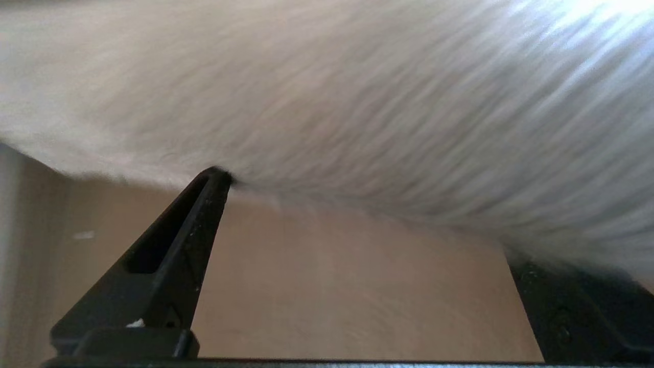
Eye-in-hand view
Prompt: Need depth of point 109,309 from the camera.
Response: 6.3 cm

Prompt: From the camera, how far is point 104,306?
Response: 6.3 cm

